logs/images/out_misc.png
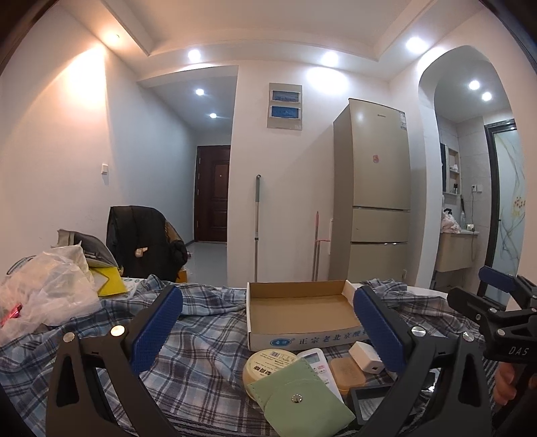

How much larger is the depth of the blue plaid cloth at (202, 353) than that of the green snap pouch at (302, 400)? approx. 0.10 m
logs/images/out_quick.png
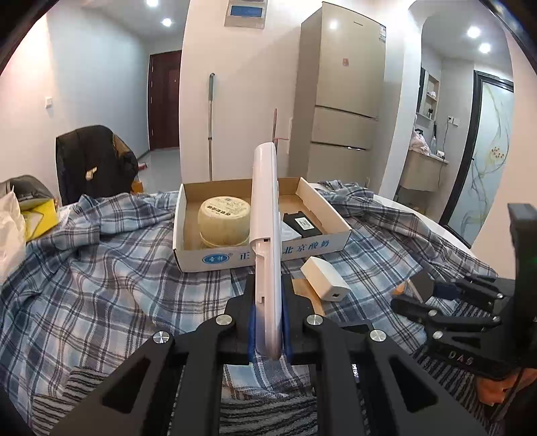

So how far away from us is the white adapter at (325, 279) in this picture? approx. 0.20 m
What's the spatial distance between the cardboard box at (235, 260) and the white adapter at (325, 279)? approx. 0.11 m
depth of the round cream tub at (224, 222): approx. 0.24 m
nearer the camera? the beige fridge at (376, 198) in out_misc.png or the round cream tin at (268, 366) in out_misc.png the round cream tin
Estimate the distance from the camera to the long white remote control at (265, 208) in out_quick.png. approx. 0.11 m
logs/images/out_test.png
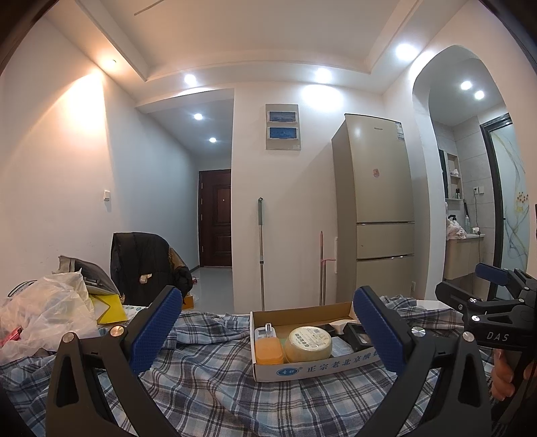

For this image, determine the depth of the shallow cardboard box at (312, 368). approx. 0.24 m
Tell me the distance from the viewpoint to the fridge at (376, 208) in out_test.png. approx. 1.29 m
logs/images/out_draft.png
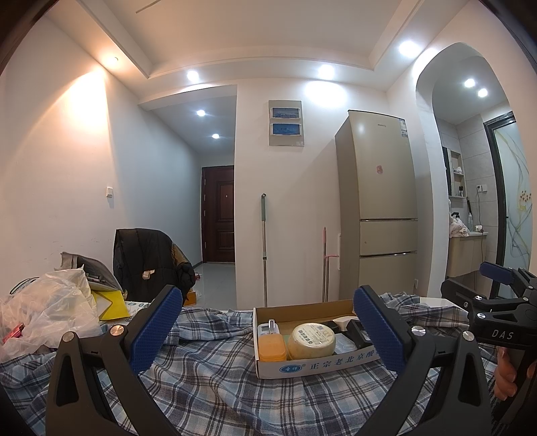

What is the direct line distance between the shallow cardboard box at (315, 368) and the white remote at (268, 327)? approx. 0.14 m
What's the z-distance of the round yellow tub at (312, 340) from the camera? approx. 0.26 m
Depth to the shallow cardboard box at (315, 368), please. approx. 0.24 m
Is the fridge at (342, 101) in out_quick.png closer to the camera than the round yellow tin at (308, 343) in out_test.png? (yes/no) no
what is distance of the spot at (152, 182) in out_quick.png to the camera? approx. 2.28 m
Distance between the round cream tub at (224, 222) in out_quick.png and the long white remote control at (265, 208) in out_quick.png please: approx. 0.13 m
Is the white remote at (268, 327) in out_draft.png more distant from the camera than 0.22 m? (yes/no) yes
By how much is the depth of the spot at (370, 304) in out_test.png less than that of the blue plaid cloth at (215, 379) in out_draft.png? 0.12 m
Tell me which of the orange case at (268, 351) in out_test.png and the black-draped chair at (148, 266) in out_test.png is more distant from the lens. the black-draped chair
